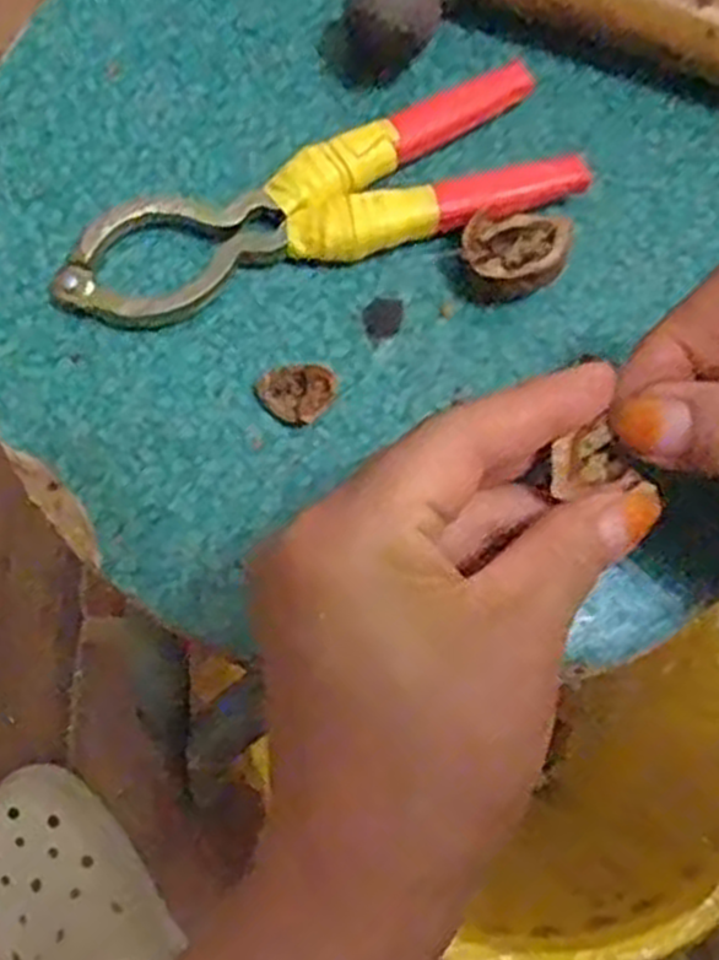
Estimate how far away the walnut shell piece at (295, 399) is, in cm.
29.3
